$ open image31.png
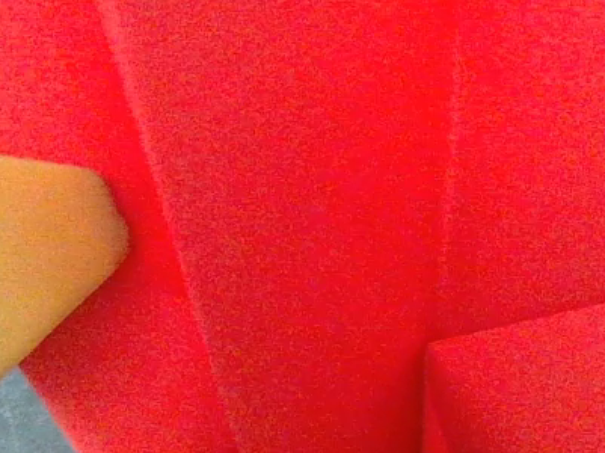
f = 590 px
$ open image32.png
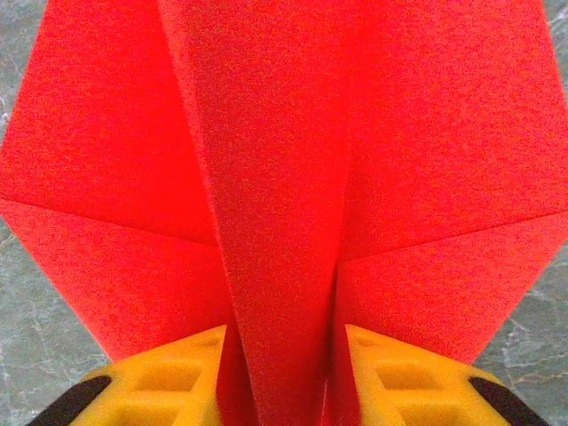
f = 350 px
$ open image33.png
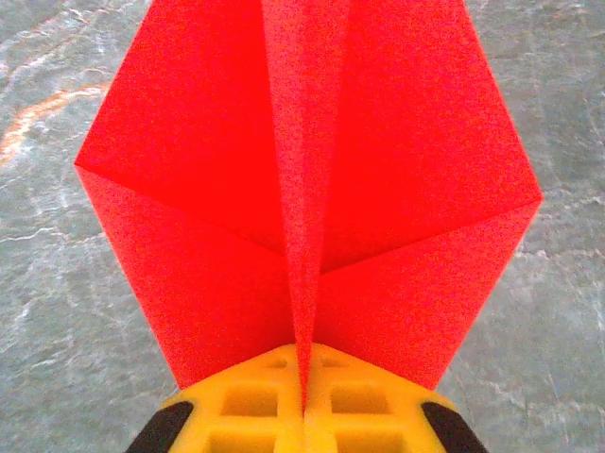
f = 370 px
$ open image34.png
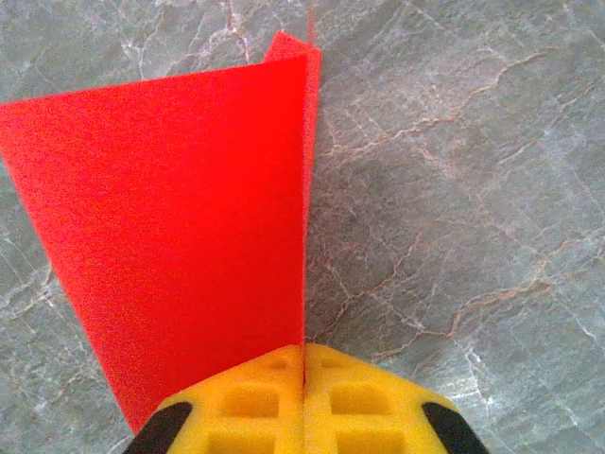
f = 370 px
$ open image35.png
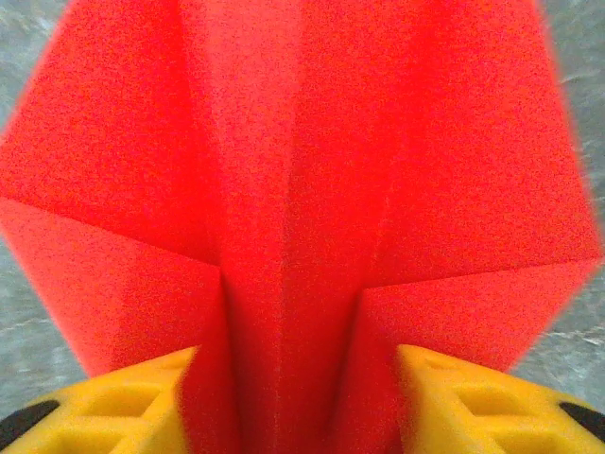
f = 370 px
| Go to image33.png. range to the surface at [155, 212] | 0.100 meters |
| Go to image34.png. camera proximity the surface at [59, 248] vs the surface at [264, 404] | The surface at [264, 404] |
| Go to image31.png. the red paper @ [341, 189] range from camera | 0.077 meters |
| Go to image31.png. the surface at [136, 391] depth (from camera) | 0.095 meters |
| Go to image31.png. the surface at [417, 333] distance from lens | 0.085 meters |
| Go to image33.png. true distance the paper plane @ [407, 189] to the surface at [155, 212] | 0.068 meters |
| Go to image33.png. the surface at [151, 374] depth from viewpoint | 0.126 meters |
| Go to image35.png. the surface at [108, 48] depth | 0.095 meters |
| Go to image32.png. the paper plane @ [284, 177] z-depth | 0.064 meters |
